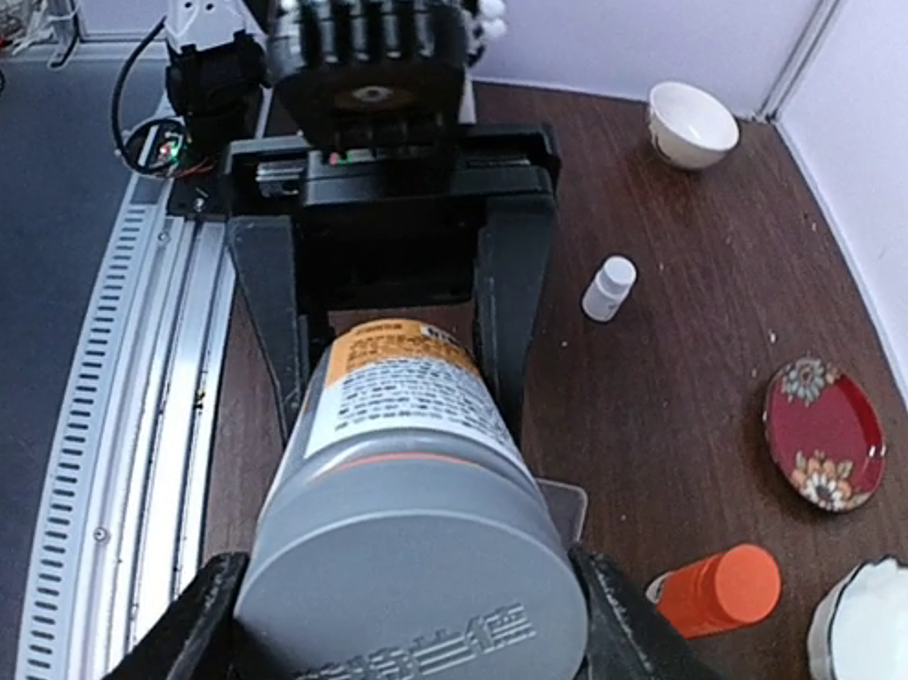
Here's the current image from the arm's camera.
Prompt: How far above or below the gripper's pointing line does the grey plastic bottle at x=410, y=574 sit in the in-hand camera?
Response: Up 2.0 cm.

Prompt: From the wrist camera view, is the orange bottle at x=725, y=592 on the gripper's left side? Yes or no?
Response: No.

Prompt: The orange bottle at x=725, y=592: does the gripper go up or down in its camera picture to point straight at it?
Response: Down.

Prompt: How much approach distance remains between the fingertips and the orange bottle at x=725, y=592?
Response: Approx. 13.4 cm.

